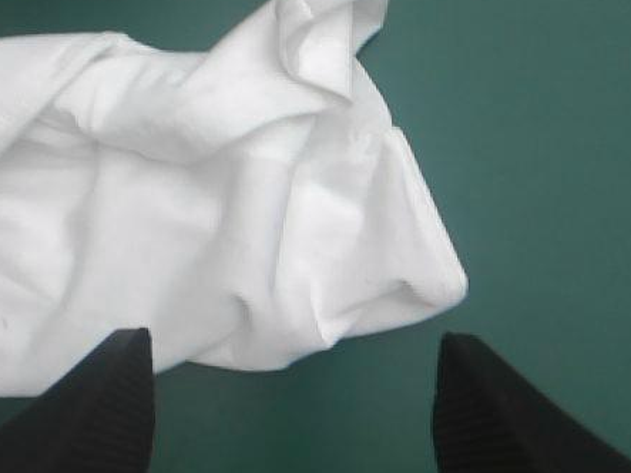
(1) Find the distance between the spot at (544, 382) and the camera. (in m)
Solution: 0.328 m.
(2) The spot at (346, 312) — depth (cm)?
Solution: 31.9 cm.
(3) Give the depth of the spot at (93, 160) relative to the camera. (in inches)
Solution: 12.4 in.
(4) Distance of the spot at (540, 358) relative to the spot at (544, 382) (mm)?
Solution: 11 mm.
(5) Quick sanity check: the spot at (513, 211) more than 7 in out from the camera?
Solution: Yep.
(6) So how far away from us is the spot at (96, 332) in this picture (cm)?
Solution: 31.4 cm.
